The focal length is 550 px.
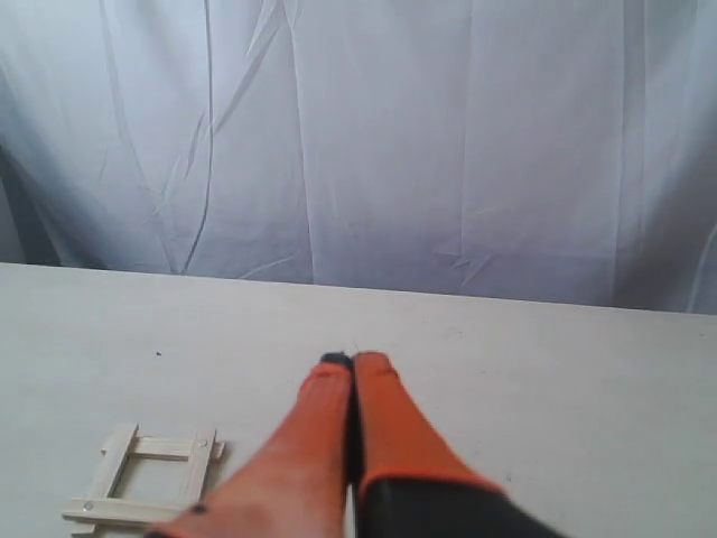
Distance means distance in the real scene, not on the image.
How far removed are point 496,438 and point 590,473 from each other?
8.2 cm

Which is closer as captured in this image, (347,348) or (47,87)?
(347,348)

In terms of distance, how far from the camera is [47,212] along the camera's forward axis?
1.009m

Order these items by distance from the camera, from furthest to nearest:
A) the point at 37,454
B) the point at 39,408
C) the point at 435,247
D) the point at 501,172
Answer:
the point at 435,247, the point at 501,172, the point at 39,408, the point at 37,454

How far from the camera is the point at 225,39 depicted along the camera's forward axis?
77.3 cm

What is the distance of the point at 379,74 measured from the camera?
2.458ft

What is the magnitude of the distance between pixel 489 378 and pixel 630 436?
14.2 cm

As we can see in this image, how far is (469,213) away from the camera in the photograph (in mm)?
819

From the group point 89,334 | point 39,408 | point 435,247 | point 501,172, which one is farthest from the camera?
point 435,247

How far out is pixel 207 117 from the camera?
83.4 cm

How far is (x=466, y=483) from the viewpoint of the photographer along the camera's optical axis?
7.1cm

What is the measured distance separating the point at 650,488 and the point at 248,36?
697 millimetres

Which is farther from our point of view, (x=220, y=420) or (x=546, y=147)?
(x=546, y=147)

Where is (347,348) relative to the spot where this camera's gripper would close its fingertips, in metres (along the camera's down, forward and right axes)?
(0.088, 0.535, -0.011)

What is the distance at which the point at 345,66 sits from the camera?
29.67 inches

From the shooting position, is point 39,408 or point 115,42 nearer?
point 39,408

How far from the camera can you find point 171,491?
0.472m

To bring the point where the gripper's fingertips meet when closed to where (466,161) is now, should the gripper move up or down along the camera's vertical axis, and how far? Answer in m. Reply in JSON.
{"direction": "up", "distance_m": 0.152}

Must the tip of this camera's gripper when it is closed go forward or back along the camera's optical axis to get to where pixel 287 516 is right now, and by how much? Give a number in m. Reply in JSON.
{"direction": "back", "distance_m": 0.059}

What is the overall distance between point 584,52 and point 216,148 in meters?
0.532

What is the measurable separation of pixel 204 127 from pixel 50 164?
1.010 ft

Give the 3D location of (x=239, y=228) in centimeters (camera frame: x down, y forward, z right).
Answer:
(-3.1, 91.7, -19.6)

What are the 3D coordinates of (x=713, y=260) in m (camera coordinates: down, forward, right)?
(0.019, 0.782, 0.499)

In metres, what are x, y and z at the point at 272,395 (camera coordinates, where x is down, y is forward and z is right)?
(0.155, 0.580, -0.089)

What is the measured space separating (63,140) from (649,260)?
93.1cm

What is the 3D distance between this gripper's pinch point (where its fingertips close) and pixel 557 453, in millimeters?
447

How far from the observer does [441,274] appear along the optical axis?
877 millimetres
